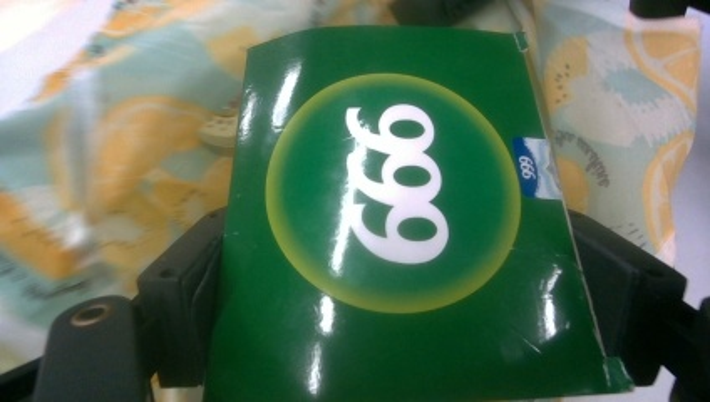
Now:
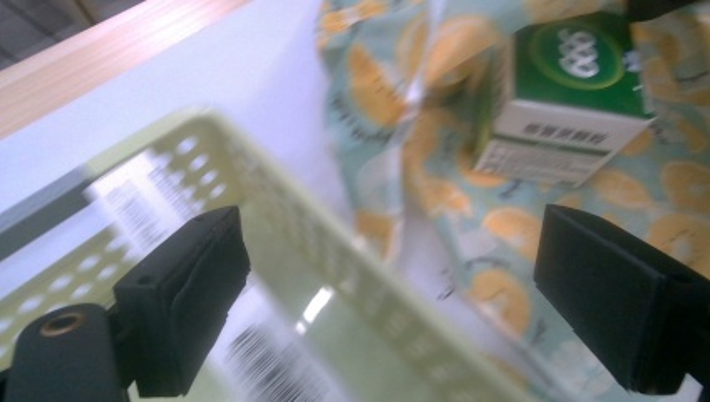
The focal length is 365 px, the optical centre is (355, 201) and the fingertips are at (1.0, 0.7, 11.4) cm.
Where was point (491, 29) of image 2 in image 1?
[186, 106]
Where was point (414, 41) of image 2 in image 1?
[74, 145]
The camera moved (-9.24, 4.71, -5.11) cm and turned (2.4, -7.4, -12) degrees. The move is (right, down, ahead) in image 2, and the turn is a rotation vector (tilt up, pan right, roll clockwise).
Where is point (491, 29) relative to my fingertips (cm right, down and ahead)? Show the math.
Same point in image 1: (186, 106)
Lens distortion: small
With the camera's turn undone = (186, 106) rotated by (-2.4, 7.4, 12) degrees = (262, 100)
Disparity in x = 262 - 491 = -229 px
Pixels from centre = 262 - 355 = -93 px
Depth = (focal length * move right - pixels from centre * move ahead) / disparity = (365 * (-9.24) - (-93) * (-5.11)) / (-229) = (-3372.6 - 475.23) / (-229) = -3847.83 / (-229) = 16.8 cm
Right of the camera = (x - centre x) * depth / focal length = (491 - 355) * 16.8 / 365 = 6.3 cm
Down from the camera = (y - centre y) * depth / focal length = (29 - 201) * 16.8 / 365 = -7.9 cm
Offset = (right, down, depth) - fingertips = (6.3, -7.9, 16.8) - (1.0, 0.7, 11.4) = (5.3, -8.6, 5.4) cm
If I closed now, would that point be between the fingertips? no
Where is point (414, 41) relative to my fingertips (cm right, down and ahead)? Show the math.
Same point in image 1: (74, 145)
Lens distortion: small
With the camera's turn undone = (74, 145) rotated by (-2.4, 7.4, 12) degrees = (158, 117)
Disparity in x = 158 - 414 = -256 px
Pixels from centre = 158 - 355 = -197 px
Depth = (focal length * move right - pixels from centre * move ahead) / disparity = (365 * (-9.24) - (-197) * (-5.11)) / (-256) = (-3372.6 - 1006.67) / (-256) = -4379.27 / (-256) = 17.1 cm
Right of the camera = (x - centre x) * depth / focal length = (414 - 355) * 17.1 / 365 = 2.8 cm
Down from the camera = (y - centre y) * depth / focal length = (41 - 201) * 17.1 / 365 = -7.5 cm
Offset = (right, down, depth) - fingertips = (2.8, -7.5, 17.1) - (1.0, 0.7, 11.4) = (1.8, -8.2, 5.7) cm
If I closed now, would that point be between the fingertips? no
